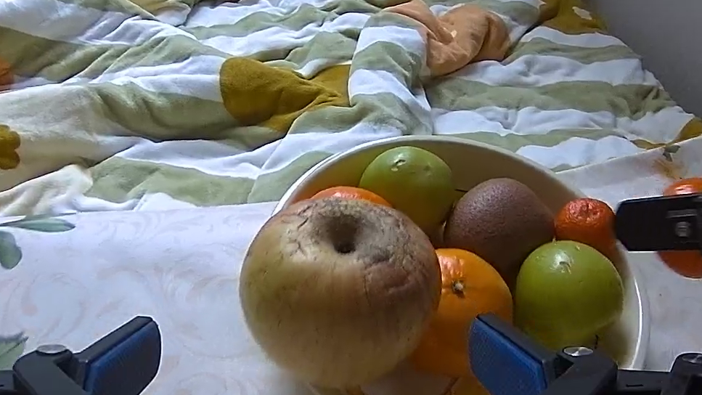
How far is the wrinkled brown apple seen at column 340, row 277 located from the kiwi seen at column 501, row 221? Around 12.4 cm.
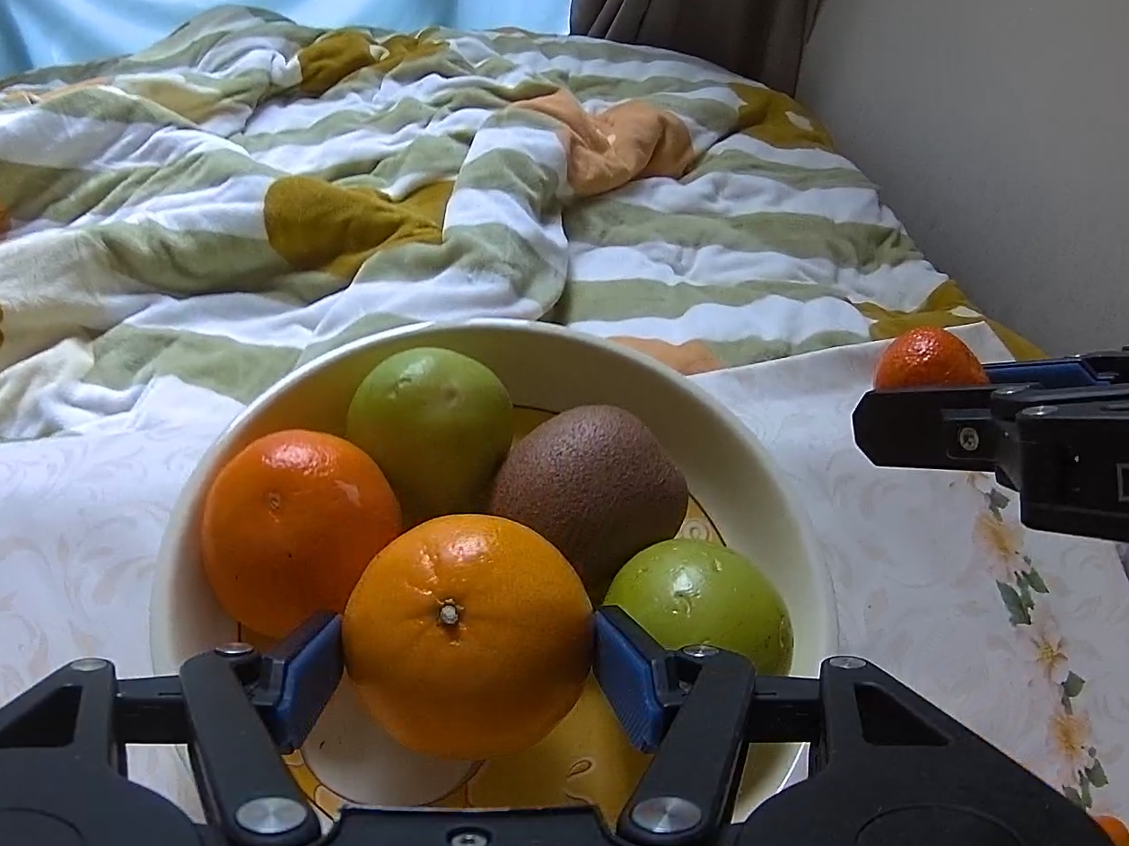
How far is the large orange seen at column 467, row 623 located from the kiwi seen at column 591, row 477? Around 7.2 cm.
